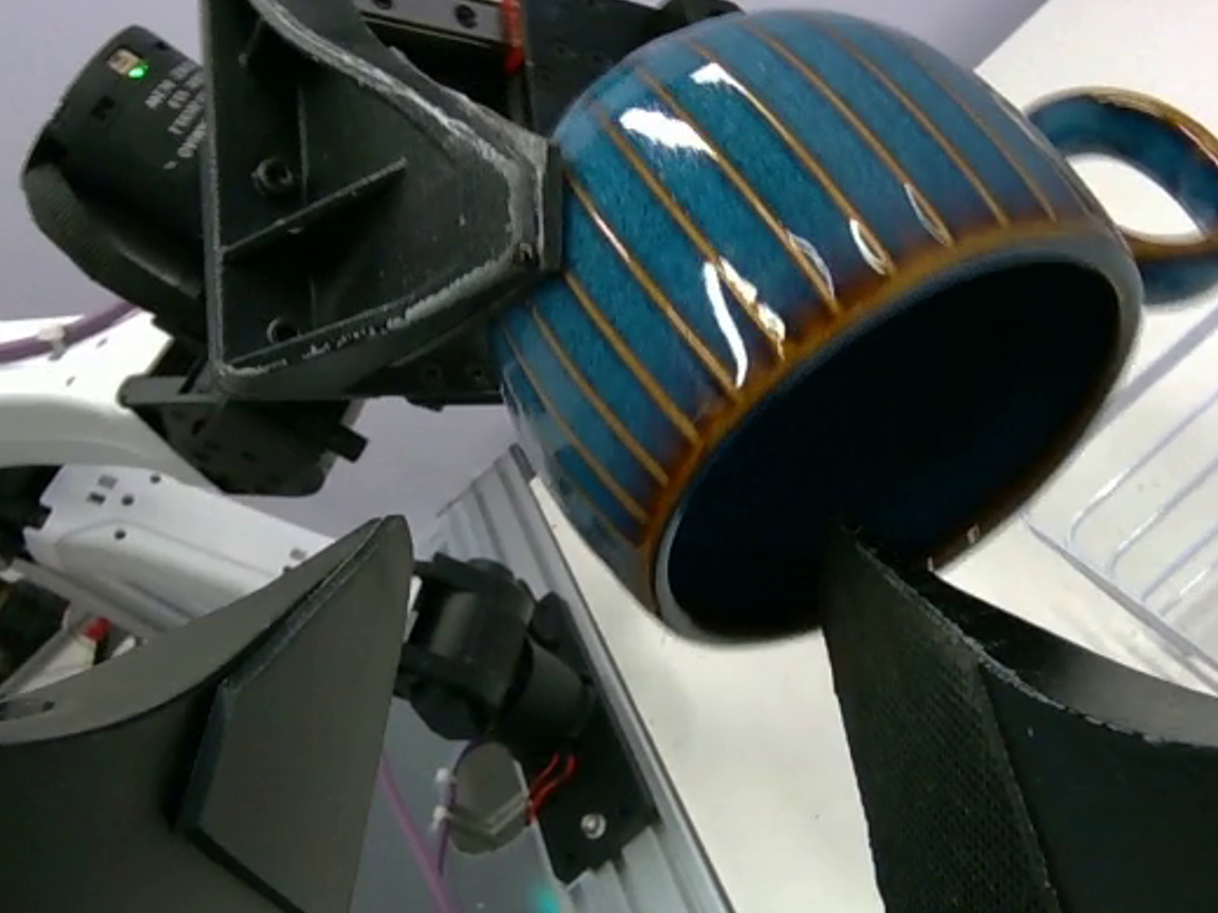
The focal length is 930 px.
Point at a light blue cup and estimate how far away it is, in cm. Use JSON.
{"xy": [844, 300], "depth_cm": 9.1}
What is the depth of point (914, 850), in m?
0.104
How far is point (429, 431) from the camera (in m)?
0.796
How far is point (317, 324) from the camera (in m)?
0.165
